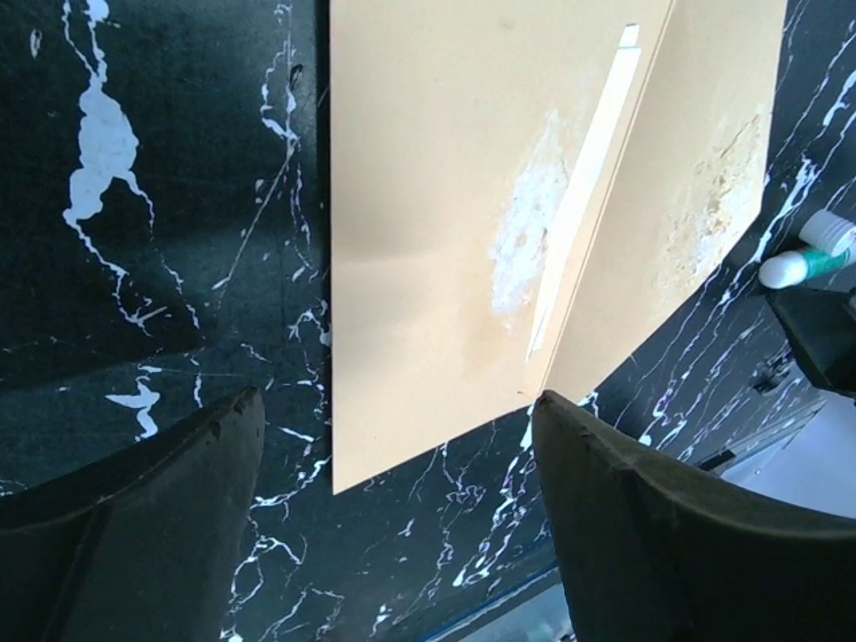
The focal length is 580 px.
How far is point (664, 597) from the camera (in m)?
0.074
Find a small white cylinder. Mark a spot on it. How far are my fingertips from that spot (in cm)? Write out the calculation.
Where the fingertips would meet: at (394, 395), depth: about 14.9 cm
Small white cylinder: at (829, 233), depth: about 31.9 cm
Ahead = object depth - fingertip depth = 31.9 - 14.9 = 17.0 cm
Right of the fingertips: about 24.0 cm
Down from the fingertips: about -7.0 cm
Straight-line distance = sqrt(ahead^2 + right^2 + down^2) = sqrt(17.0^2 + 24.0^2 + (-7.0)^2) = 30.2 cm
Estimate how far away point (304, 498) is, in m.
0.233
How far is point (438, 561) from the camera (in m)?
0.361
